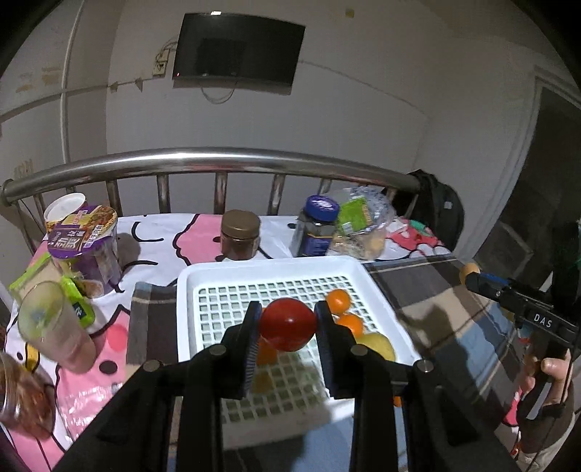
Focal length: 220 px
Determine whether the red round fruit at (287, 325) is narrower than 1.2 centimetres.
No.
Need the farther of the red round fruit at (287, 325) and the plaid cloth at (454, 326) from the camera.
The plaid cloth sits farther back.
How far into the scene is the white tray, counting from the camera? Report lengths in cm.
Depth: 32.6 centimetres.
